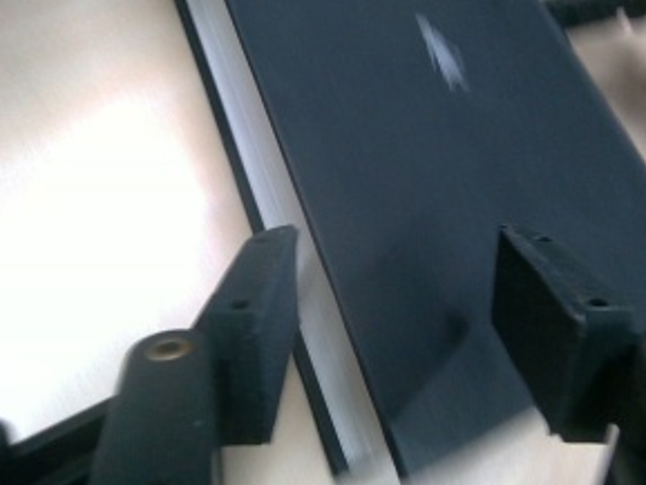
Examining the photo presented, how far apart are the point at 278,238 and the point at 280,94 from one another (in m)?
0.061

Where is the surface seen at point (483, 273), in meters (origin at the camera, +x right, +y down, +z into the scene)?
(0.048, 0.009, 0.141)

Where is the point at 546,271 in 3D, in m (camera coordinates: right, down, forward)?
(0.038, 0.005, 0.080)

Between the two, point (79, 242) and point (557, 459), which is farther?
point (557, 459)

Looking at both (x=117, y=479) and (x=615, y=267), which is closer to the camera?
(x=117, y=479)

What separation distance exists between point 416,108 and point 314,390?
9.8 centimetres

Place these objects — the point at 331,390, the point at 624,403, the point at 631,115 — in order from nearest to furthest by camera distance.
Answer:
1. the point at 624,403
2. the point at 331,390
3. the point at 631,115

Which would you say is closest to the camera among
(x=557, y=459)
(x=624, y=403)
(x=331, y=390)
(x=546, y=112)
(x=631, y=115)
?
(x=624, y=403)

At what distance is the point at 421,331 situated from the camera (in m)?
0.121

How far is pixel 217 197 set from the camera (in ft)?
0.485

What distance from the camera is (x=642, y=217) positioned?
176 mm

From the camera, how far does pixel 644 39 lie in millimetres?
332

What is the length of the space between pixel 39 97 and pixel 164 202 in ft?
0.147

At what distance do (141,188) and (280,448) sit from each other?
80mm

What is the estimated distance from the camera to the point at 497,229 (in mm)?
153

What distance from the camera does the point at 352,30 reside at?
0.164m

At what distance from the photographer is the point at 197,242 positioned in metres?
0.140

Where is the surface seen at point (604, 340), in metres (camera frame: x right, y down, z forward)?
(0.041, 0.014, 0.068)

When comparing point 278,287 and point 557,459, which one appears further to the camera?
point 557,459

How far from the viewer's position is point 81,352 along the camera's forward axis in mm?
117

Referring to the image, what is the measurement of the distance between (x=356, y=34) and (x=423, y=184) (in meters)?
0.059

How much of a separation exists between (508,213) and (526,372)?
0.084 m

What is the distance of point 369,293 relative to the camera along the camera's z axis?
11.9 centimetres
